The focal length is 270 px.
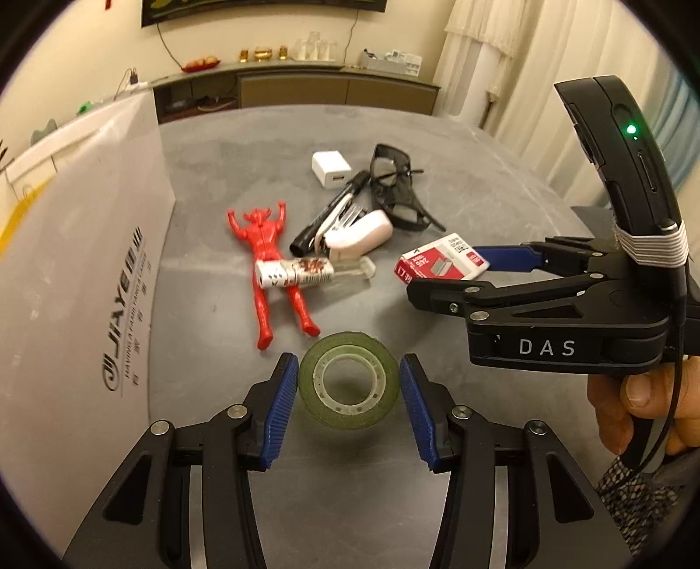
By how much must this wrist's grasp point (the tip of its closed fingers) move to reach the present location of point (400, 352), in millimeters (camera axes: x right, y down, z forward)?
(35, 6, 39)

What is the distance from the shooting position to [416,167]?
33.0 centimetres

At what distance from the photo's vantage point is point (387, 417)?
0.467 feet

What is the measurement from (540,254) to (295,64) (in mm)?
1494

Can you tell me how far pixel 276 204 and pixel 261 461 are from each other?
0.23 metres

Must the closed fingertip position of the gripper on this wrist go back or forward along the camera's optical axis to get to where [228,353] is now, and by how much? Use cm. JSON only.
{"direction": "forward", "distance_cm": 2.2}

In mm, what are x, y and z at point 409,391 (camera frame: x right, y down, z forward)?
(25, 41, 102)

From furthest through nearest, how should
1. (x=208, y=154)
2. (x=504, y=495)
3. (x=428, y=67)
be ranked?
(x=428, y=67), (x=208, y=154), (x=504, y=495)

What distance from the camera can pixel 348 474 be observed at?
4.74 inches

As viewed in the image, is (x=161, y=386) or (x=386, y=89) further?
(x=386, y=89)

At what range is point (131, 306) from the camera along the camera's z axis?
0.395 feet

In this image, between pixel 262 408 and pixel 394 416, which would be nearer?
pixel 262 408

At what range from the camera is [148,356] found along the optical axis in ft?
0.45

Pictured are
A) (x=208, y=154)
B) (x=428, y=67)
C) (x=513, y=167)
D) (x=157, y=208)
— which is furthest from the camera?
(x=428, y=67)

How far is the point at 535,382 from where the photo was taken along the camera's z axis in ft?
0.53

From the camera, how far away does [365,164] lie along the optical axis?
12.30 inches

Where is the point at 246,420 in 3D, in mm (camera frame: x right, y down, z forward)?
(-31, 40, 73)

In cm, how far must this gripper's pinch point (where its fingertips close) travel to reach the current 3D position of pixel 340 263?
7.5

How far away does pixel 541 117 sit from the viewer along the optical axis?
3.481ft

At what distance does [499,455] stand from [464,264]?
0.13 m

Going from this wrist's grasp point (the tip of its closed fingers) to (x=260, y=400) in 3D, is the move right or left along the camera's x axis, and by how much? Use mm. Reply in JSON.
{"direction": "left", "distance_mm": 29}

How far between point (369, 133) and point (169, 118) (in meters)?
1.38

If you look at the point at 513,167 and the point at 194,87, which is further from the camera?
the point at 194,87

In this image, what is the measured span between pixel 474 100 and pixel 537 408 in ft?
6.17

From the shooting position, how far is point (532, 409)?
0.15m

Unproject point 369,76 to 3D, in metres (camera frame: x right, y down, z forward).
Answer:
(0.128, -1.182, 1.146)

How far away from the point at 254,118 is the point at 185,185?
0.23 meters
